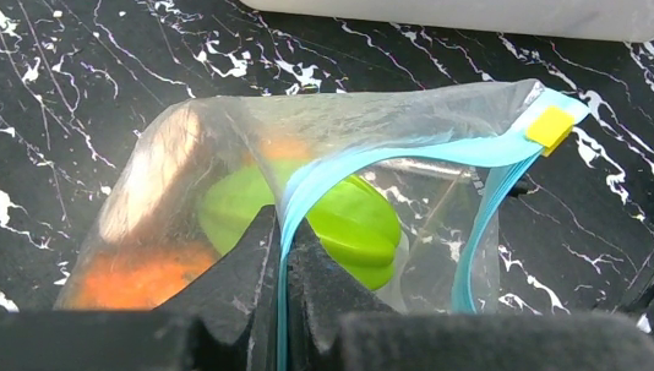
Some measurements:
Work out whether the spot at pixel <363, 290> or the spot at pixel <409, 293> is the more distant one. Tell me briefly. The spot at pixel <409, 293>, I'd say.
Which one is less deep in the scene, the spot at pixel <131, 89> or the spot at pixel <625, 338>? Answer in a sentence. The spot at pixel <625, 338> is the nearer one.
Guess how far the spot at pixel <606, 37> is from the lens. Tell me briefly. Maybe 44.7 cm.
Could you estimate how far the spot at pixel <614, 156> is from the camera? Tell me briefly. Close to 42.7 cm.
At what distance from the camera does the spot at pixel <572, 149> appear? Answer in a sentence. The camera is 42.2 cm from the spot at pixel <572, 149>.
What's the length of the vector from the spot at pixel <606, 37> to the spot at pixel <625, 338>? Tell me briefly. Approximately 48.2 cm.
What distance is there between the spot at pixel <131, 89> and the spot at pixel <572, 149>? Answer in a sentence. The distance is about 33.9 cm.
